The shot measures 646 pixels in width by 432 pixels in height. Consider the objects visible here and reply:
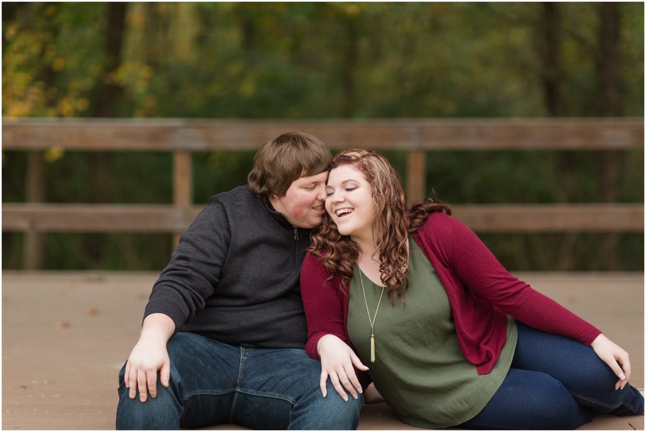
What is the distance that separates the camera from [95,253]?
9.24 m

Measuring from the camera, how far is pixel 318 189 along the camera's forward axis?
290 centimetres

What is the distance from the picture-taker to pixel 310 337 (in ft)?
9.26

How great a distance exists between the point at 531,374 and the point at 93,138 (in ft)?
14.2

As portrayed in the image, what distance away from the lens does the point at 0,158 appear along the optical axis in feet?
16.5

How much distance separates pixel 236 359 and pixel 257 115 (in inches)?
299

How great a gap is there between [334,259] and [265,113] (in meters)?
7.67

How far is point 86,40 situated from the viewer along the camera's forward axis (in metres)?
8.45

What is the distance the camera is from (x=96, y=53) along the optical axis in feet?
27.6

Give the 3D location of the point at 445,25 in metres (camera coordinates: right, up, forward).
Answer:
(1.65, 2.56, 11.20)

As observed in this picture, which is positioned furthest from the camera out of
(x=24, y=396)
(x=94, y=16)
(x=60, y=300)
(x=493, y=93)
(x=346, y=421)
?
(x=493, y=93)

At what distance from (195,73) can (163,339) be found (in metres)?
8.40

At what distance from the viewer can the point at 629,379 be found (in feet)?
11.7

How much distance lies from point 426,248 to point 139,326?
2.49m

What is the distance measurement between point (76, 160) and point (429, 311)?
7.64m

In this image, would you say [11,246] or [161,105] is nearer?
[11,246]

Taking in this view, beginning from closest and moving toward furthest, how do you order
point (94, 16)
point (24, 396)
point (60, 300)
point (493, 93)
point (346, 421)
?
1. point (346, 421)
2. point (24, 396)
3. point (60, 300)
4. point (94, 16)
5. point (493, 93)

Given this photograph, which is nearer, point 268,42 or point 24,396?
point 24,396

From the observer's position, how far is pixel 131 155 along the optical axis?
10.0 metres

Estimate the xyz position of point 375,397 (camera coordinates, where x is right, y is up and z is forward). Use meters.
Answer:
(0.20, -0.71, 3.24)

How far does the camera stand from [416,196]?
20.1 feet

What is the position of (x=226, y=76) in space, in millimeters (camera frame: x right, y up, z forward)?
(-1196, 1737, 10359)

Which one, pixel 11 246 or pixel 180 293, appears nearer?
pixel 180 293
